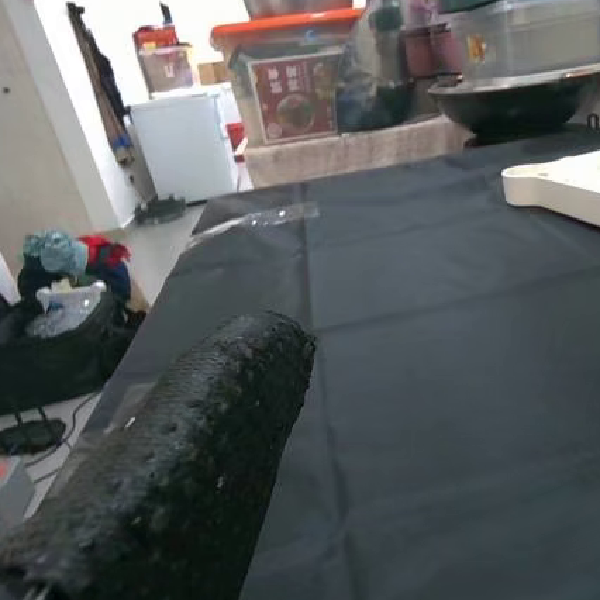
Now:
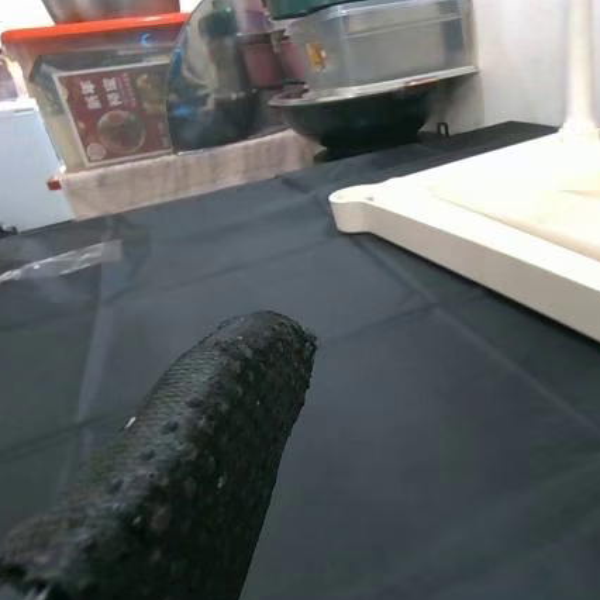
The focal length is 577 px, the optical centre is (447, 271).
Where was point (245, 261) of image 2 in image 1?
[424, 224]
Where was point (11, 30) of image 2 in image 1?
[220, 25]
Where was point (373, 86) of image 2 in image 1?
[530, 77]
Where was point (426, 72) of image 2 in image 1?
[582, 65]
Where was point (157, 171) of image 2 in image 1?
[321, 150]
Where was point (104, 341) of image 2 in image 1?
[320, 277]
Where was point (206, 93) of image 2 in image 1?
[370, 81]
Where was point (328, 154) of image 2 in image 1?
[477, 140]
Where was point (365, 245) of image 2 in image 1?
[532, 218]
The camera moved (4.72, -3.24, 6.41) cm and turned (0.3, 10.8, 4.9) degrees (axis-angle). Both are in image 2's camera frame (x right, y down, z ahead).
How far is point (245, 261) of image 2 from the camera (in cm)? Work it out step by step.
Same point in image 1: (424, 224)
Lens distortion: small
With the camera's turn undone = (424, 224) rotated by (-0.3, -10.8, -4.9) degrees = (309, 233)
Shift in x = 309 - 245 = 64 px
Pixels from centre = 309 - 447 = -138 px
Depth = (focal length · move right - pixels from centre · move ahead) / shift = (577 · 4.72 - (-138) · 6.41) / 64 = (2723.44 - (-884.58)) / 64 = 3608.02 / 64 = 56.4 cm
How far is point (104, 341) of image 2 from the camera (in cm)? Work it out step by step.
Same point in image 1: (320, 277)
Lens distortion: small
With the camera's turn undone = (320, 277) rotated by (-0.3, -10.8, -4.9) degrees = (201, 297)
Shift in x = 201 - 104 = 97 px
Pixels from centre = 201 - 447 = -246 px
Depth = (focal length · move right - pixels from centre · move ahead) / shift = (577 · 4.72 - (-246) · 6.41) / 97 = (2723.44 - (-1576.86)) / 97 = 4300.3 / 97 = 44.3 cm
